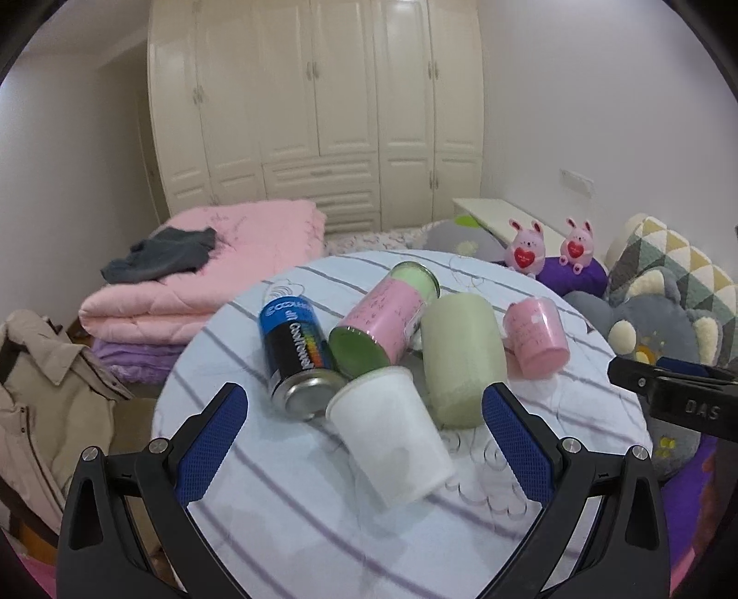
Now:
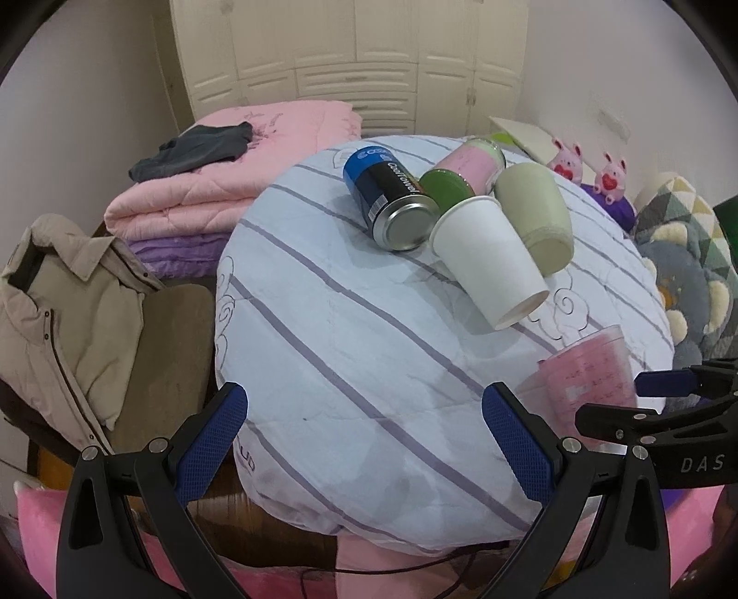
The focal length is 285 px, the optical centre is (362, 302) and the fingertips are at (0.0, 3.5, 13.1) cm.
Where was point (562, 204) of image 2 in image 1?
[492, 342]
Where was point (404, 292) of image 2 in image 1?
[303, 469]
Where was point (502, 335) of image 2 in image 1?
[409, 510]
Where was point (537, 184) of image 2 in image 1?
[464, 322]
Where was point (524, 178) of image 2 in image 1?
[450, 314]
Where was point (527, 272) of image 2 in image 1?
[428, 459]
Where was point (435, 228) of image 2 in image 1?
[328, 408]
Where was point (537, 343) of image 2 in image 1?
[453, 514]
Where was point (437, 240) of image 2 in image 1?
[333, 420]
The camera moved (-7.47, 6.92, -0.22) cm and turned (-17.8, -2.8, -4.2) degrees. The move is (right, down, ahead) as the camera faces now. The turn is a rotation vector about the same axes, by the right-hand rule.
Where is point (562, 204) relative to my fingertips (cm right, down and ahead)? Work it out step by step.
Same point in image 1: (492, 342)
Lens distortion: too large to triangulate
Estimated depth ~ 21.7 cm
Right of the camera ~ 19.6 cm
Down from the camera ~ -9.6 cm
From the fingertips = (right, down, depth) - fingertips = (19.6, -9.6, 21.7) - (0.0, 3.5, 13.1) = (19.6, -13.1, 8.6) cm
Is that point where the fingertips would close? no
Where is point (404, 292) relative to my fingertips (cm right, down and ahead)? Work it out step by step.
Same point in image 1: (303, 469)
Lens distortion: too large to triangulate
Estimated depth ~ 22.6 cm
Right of the camera = (x - centre x) * depth / focal length = (404 - 362) * 22.6 / 285 = 3.3 cm
Down from the camera = (y - centre y) * depth / focal length = (292 - 302) * 22.6 / 285 = -0.8 cm
From the fingertips = (right, down, depth) - fingertips = (3.3, -0.8, 22.6) - (0.0, 3.5, 13.1) = (3.3, -4.3, 9.5) cm
Is that point where the fingertips would close? no
